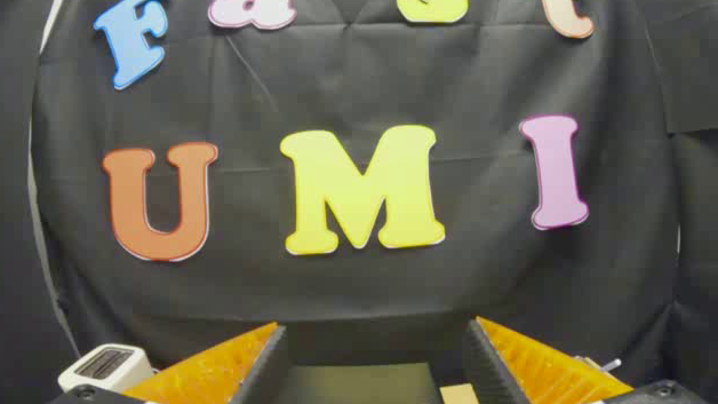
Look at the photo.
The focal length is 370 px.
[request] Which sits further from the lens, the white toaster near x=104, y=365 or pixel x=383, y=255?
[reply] Pixel x=383, y=255
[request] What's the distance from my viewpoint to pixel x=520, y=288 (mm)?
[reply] Roughly 773 mm
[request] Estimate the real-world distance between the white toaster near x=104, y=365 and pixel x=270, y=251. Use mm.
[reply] Roughly 443 mm
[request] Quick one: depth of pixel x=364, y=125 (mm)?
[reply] Roughly 799 mm
